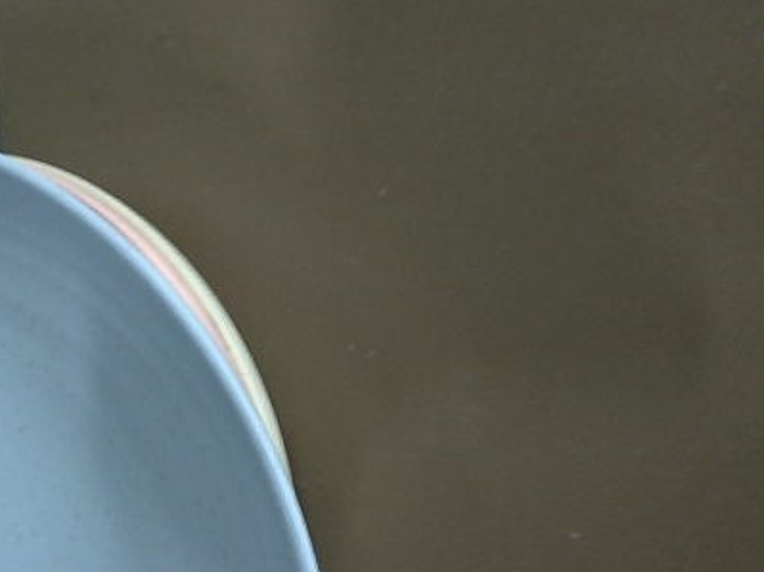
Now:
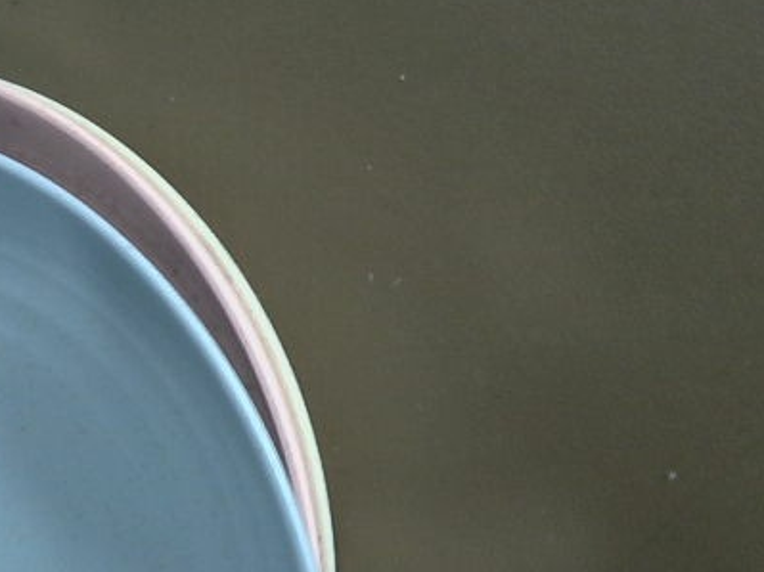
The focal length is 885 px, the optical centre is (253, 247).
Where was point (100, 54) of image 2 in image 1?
[156, 148]
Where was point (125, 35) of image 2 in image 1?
[175, 135]
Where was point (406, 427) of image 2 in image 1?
[371, 471]
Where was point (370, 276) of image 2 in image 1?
[350, 347]
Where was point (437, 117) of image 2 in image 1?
[408, 226]
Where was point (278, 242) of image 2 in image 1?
[281, 312]
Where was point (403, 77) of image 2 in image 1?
[383, 191]
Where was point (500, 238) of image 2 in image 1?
[451, 328]
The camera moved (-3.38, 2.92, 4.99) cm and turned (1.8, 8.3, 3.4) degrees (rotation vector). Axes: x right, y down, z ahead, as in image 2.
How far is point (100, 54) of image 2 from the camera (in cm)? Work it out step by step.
Match in image 1: (156, 148)
Lens distortion: small
Corrected for the turn = (156, 148) rotated by (-1.8, -8.3, -3.4) degrees = (19, 184)
Parallax in y = 184 − 54 = 130 px
Pixels from centre = 184 − 247 = -63 px
Depth = (focal length × move down − pixels from centre × move ahead) / parallax = (885 × 2.92 − (-63) × 4.99) / 130 = (2584.2 − (-314.37)) / 130 = 2898.57 / 130 = 22.3 cm
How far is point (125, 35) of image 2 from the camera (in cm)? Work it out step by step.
Match in image 1: (175, 135)
Lens distortion: small
Corrected for the turn = (175, 135) rotated by (-1.8, -8.3, -3.4) degrees = (38, 170)
Parallax in y = 170 − 35 = 135 px
Pixels from centre = 170 − 247 = -77 px
Depth = (focal length × move down − pixels from centre × move ahead) / parallax = (885 × 2.92 − (-77) × 4.99) / 135 = (2584.2 − (-384.23)) / 135 = 2968.43 / 135 = 22.0 cm
